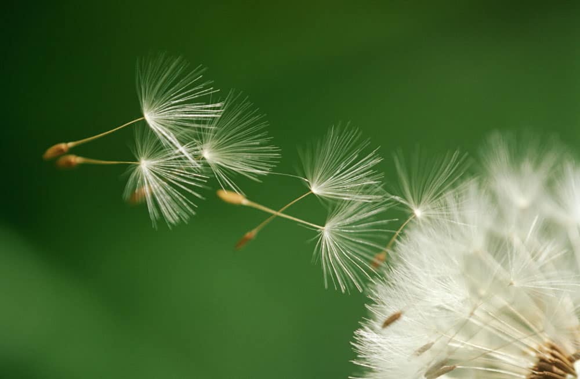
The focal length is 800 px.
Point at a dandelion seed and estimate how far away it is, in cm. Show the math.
Location: (162, 103)
Endpoints: (44, 158), (207, 82)
Apparent span = √((207 − 44)² + (158 − 82)²) = 180 px
True span ≈ 1.9 cm
Distance from the camera = focal length × true span ÷ apparent span = 800 × 1.9 ÷ 180 = 8.4 cm
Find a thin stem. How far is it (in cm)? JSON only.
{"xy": [279, 214], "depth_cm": 7.5}
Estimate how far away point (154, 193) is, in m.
0.08
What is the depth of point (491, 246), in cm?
9.4
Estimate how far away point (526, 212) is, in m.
0.10
